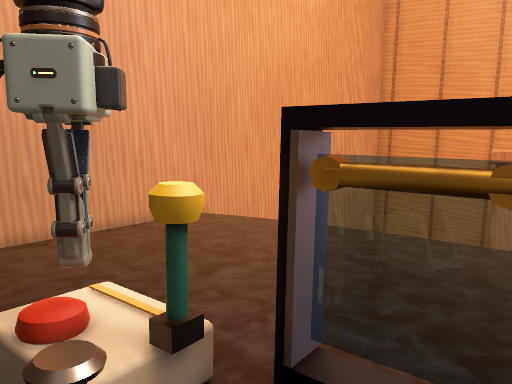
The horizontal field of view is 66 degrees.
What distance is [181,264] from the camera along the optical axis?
0.322 metres

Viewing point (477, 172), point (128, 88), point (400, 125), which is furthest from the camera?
point (128, 88)

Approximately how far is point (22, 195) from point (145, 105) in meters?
0.388

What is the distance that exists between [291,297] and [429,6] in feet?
7.853

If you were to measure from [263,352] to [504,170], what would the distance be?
306 mm

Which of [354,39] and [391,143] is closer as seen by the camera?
[354,39]

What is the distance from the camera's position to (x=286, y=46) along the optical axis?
1.585 m

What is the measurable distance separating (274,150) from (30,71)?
1305 millimetres

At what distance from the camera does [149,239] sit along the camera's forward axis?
0.920 metres

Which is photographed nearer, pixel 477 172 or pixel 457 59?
pixel 477 172

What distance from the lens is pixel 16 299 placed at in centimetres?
56.4

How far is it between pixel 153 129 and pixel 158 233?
306mm

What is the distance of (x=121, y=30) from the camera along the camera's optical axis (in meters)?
0.998

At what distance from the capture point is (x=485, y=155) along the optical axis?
2.126 meters

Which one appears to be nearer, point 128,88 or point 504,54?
point 128,88

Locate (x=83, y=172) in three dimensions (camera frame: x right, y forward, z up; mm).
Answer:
(-165, 378, 19)

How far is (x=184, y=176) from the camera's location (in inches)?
47.74

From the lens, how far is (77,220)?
361 millimetres

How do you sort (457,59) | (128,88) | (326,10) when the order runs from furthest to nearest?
(457,59), (326,10), (128,88)

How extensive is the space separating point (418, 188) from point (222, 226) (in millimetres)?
832

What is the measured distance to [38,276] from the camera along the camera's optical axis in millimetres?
659

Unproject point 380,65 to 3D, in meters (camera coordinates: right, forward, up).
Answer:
(0.755, 2.400, 0.767)

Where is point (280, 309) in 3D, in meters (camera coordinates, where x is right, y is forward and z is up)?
(0.022, 0.362, -0.107)
